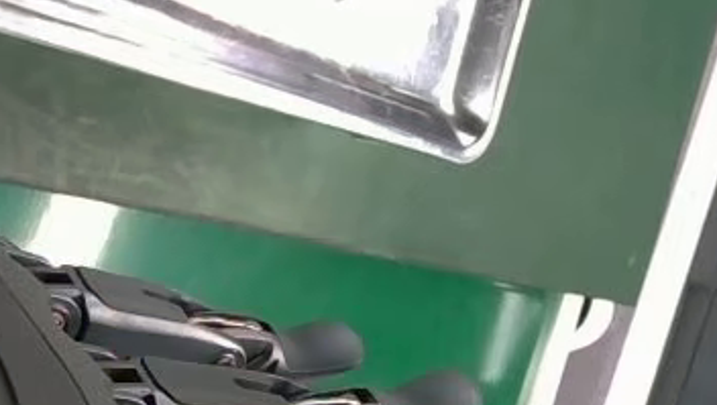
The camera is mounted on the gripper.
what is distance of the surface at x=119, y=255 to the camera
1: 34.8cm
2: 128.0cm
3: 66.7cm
1
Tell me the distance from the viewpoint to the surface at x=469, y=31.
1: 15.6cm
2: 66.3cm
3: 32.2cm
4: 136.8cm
3
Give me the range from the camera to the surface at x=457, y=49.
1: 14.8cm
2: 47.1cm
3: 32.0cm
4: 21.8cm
3
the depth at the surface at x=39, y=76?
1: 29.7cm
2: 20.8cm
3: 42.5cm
1
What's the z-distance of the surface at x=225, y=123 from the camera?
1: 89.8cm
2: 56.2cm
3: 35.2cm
3
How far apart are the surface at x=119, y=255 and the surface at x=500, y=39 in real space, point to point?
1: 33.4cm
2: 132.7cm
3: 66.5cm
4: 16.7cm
4
